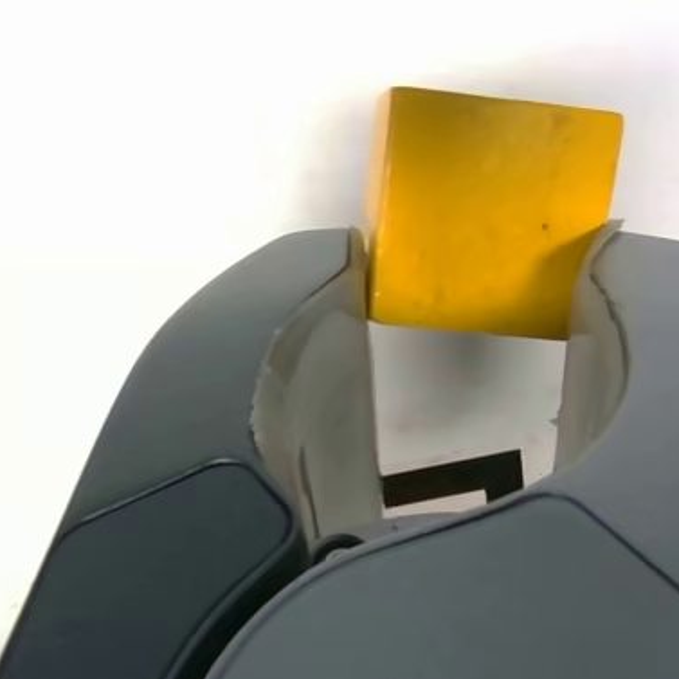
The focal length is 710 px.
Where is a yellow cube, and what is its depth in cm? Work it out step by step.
Position in the image: (510, 247)
Opposite edges: (475, 330), (502, 99)
Apparent size = √((502 - 475)² + (330 - 99)²) = 233 px
True size ≈ 3.9 cm
Distance = focal length × true size / apparent size = 710 × 3.9 / 233 = 11.9 cm
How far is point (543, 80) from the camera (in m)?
0.25
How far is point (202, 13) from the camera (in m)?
0.23
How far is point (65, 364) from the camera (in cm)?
27.8
